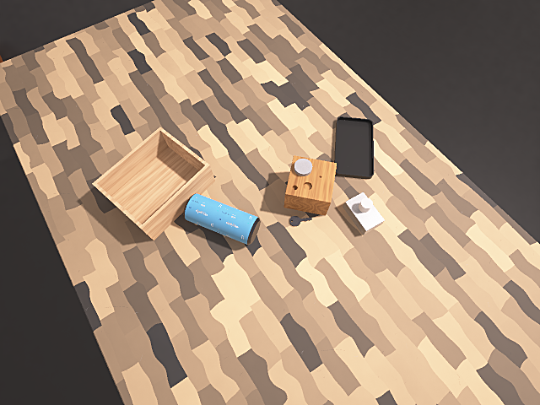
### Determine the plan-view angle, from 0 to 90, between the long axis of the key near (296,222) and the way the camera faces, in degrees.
73

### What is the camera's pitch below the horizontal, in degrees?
66

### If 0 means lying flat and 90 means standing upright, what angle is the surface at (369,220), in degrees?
0

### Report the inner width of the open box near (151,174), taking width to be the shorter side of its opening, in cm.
12.4

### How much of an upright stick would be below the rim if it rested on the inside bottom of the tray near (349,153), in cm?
0.8

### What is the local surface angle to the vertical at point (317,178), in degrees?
89

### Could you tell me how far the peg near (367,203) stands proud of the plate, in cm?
1.9

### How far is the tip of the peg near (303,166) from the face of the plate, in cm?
0.8

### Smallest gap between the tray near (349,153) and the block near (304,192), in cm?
1.3

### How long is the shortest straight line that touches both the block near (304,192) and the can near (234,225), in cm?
5.7

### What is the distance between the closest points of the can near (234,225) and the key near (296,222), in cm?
5.8

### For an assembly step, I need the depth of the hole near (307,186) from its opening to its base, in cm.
0.6

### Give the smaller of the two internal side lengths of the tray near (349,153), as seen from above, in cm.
7.5

